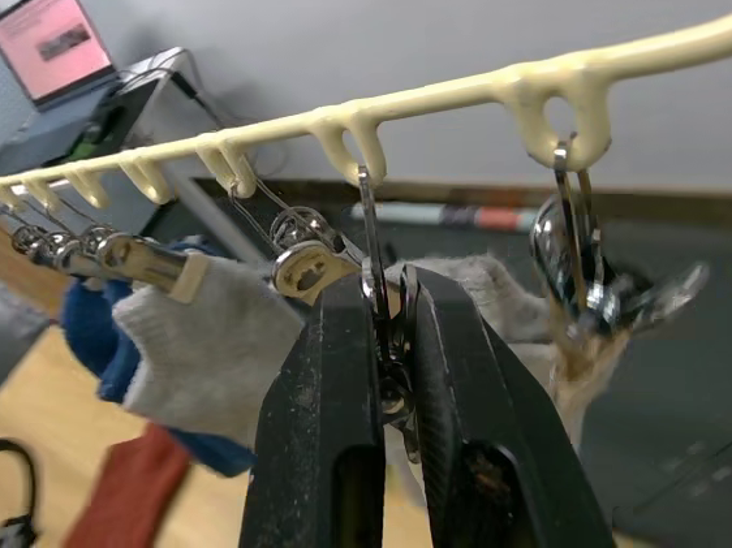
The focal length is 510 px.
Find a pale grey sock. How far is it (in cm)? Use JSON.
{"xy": [215, 352], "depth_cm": 23.3}
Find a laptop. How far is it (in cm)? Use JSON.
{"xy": [44, 37], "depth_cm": 121.8}
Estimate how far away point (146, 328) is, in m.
0.207
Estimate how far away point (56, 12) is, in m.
1.170
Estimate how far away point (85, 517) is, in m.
0.391
